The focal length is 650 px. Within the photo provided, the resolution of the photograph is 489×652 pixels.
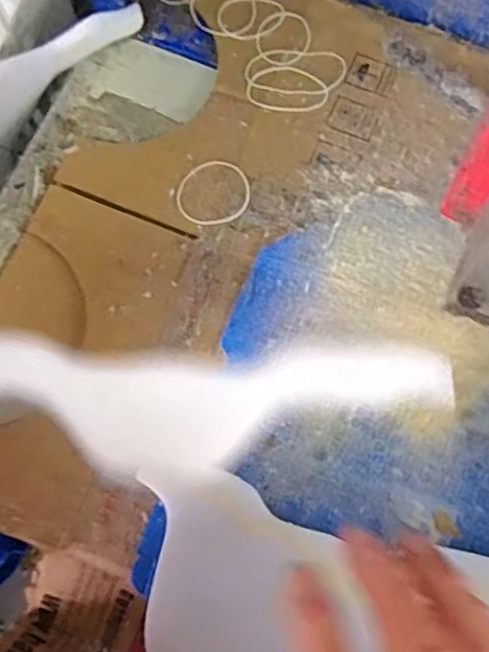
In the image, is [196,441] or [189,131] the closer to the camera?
[196,441]

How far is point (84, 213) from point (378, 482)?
0.974 feet

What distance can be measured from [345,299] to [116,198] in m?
0.194

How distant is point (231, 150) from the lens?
1.701 ft

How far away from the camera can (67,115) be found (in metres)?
0.545

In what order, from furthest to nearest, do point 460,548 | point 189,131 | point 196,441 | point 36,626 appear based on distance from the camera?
point 189,131
point 36,626
point 460,548
point 196,441

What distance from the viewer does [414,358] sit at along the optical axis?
0.999ft

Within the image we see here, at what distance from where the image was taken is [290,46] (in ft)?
1.775

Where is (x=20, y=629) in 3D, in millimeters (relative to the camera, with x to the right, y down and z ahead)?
(-156, 213, 468)

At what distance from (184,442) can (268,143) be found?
29.1 centimetres

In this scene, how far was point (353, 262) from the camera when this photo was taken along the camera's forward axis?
483 mm

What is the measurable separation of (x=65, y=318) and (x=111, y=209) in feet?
0.299

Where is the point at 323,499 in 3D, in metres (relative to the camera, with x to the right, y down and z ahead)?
(0.055, 0.120, 0.448)

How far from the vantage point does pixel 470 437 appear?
448mm

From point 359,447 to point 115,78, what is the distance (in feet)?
1.189

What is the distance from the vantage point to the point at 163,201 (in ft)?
1.664

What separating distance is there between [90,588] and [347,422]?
0.710ft

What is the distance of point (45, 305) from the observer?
488mm

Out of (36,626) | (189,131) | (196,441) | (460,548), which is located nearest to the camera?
(196,441)

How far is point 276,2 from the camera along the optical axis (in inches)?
21.83

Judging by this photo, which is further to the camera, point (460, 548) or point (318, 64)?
point (318, 64)

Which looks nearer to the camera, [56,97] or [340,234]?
[340,234]

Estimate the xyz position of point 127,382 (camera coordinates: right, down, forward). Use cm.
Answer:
(-5.5, 2.7, 31.6)
